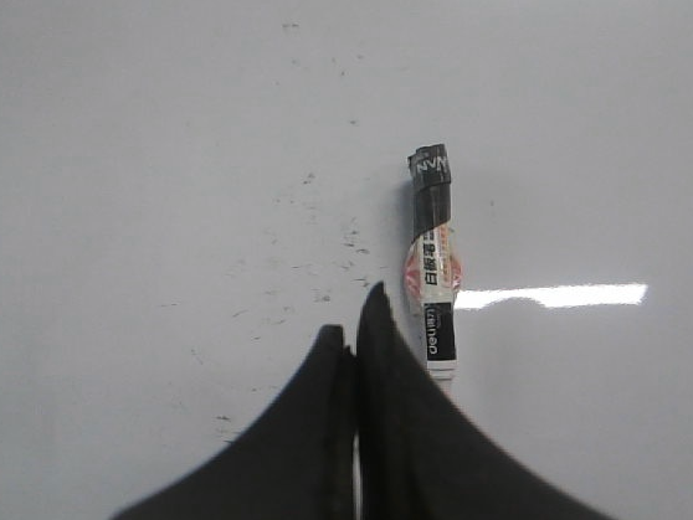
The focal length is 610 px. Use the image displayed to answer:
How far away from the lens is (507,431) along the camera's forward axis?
31.6 centimetres

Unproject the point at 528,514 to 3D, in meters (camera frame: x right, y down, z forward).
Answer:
(0.018, 0.025, 0.062)

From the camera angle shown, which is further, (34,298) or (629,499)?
(34,298)

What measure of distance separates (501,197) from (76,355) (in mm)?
244

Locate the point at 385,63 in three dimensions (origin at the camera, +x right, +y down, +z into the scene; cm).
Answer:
(2.2, -11.2, 34.1)

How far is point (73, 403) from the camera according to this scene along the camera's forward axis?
33.3 centimetres

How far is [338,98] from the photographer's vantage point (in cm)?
34.1

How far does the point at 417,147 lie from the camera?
335mm

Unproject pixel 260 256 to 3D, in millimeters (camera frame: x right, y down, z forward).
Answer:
(-47, -2, 334)

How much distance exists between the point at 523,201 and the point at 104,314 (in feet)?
0.77

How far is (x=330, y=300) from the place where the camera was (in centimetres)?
32.9

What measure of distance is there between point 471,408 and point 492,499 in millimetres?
263

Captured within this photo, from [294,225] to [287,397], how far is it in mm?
245

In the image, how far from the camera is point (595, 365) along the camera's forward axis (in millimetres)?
316

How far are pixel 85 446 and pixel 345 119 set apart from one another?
223mm

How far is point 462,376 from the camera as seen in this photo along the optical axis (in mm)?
320

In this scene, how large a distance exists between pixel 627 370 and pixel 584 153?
0.12m

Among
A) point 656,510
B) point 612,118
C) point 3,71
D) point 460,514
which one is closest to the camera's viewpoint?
point 460,514

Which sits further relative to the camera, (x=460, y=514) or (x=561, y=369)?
(x=561, y=369)

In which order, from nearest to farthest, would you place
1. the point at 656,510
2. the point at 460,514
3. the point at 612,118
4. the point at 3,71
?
the point at 460,514 → the point at 656,510 → the point at 612,118 → the point at 3,71

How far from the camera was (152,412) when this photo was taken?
329 millimetres

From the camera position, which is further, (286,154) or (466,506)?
(286,154)

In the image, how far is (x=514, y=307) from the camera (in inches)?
12.68
